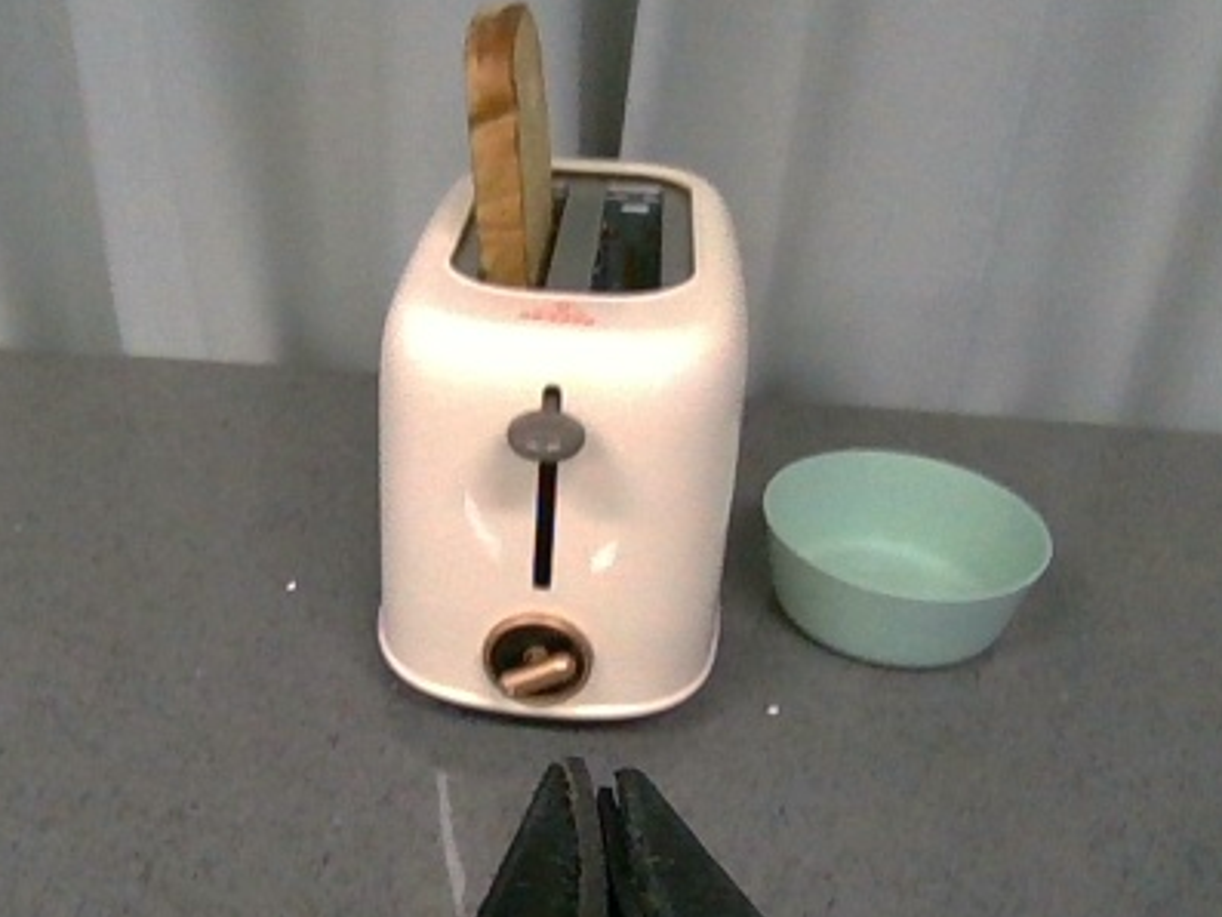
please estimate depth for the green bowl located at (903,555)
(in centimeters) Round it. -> Estimated at 58 centimeters.
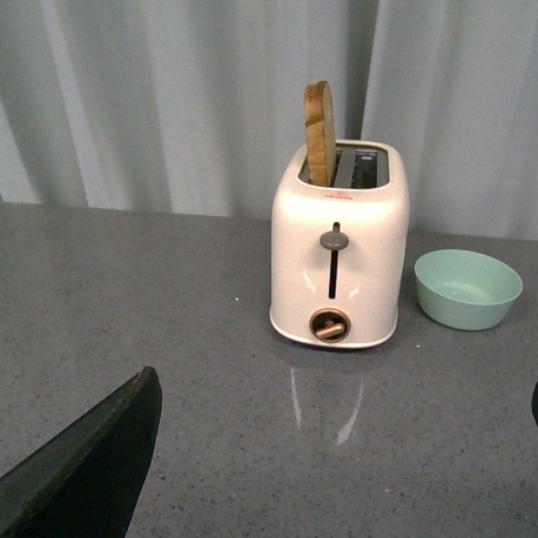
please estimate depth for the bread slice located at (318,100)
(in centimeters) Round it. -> Estimated at 43 centimeters.
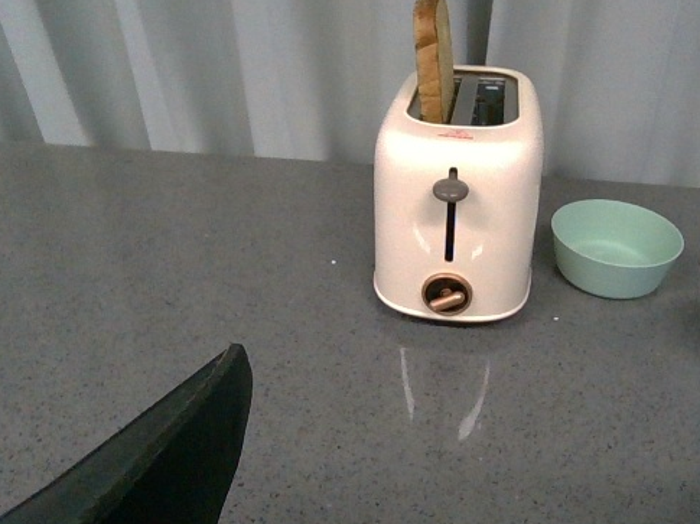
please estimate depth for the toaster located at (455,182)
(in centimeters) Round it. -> Estimated at 38 centimeters.
